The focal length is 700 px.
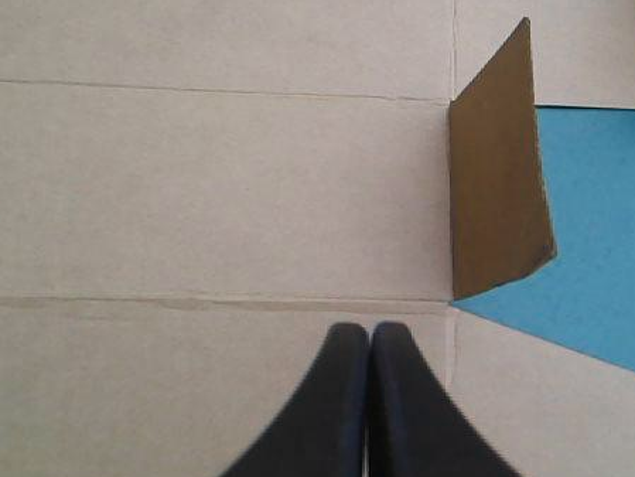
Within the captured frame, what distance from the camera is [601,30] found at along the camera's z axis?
13.73 inches

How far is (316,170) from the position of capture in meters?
0.335

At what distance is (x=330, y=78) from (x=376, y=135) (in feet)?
0.122

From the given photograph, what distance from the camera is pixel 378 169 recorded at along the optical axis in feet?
1.101

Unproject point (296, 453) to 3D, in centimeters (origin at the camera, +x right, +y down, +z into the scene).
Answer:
(-0.2, 2.4, 8.1)

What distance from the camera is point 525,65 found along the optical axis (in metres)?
0.247

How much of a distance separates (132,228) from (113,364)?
0.199 ft

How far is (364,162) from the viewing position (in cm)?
33.6

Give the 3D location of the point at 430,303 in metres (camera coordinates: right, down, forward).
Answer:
(0.053, 0.030, 0.325)

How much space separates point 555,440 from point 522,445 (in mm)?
15

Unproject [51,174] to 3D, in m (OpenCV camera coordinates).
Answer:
(-0.123, -0.030, 0.334)

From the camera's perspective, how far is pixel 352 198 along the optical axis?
33.3cm

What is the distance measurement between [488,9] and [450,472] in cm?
31.8

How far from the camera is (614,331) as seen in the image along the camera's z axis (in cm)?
32.4

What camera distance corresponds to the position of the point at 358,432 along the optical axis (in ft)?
0.291

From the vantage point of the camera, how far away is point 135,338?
32.2cm

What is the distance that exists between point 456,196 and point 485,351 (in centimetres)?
7.3

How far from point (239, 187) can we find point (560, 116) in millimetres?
163
